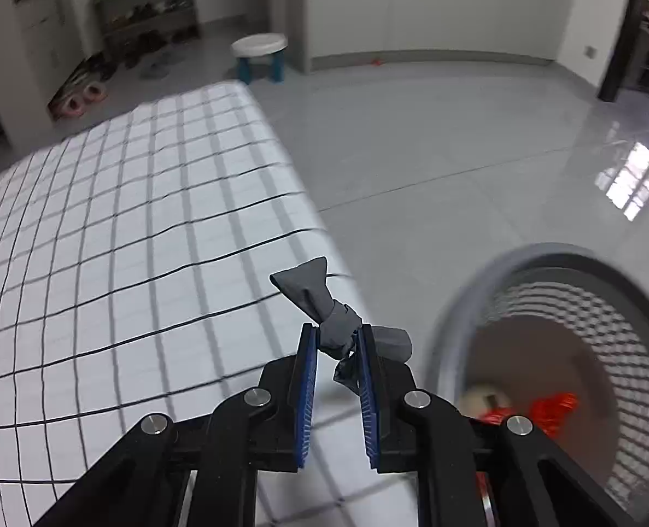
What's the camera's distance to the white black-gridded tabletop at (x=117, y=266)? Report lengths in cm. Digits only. 24.7
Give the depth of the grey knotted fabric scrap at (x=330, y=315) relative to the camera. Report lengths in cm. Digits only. 14.3
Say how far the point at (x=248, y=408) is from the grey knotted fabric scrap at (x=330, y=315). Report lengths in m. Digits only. 0.072
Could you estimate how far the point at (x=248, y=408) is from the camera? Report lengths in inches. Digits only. 3.0
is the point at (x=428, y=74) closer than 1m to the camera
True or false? false
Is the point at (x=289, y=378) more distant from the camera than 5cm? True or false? true
